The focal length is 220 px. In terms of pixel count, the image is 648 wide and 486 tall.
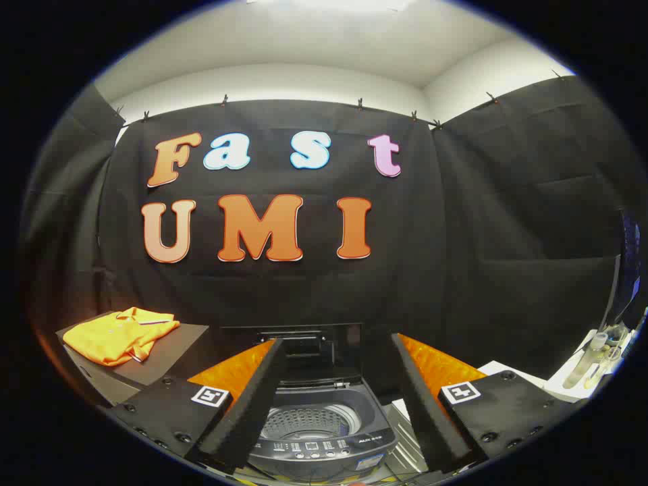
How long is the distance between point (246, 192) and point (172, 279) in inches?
23.70

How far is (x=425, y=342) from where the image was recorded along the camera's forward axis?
1.039m

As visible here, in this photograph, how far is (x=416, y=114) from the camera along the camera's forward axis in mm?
1243

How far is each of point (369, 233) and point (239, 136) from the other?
2.953 ft

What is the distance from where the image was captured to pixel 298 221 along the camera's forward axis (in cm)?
97.0

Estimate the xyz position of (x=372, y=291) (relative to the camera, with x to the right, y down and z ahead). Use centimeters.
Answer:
(23.4, 26.6, 102.1)

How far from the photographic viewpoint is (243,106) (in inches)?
39.50

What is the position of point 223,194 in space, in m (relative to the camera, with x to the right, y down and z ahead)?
(-0.465, -0.258, 0.930)

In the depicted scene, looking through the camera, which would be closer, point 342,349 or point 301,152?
point 342,349

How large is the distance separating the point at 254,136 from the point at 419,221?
1.010 metres

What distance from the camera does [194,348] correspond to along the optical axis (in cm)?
35.4

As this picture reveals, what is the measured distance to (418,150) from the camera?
1140 millimetres

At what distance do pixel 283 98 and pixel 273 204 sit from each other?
0.846 meters

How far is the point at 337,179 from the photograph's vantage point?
3.366 feet

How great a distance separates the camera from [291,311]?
37.38 inches

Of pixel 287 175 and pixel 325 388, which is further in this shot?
pixel 287 175

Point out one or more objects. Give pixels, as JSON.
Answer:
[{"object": "washing machine", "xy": [320, 424]}]

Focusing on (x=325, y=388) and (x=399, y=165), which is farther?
(x=399, y=165)
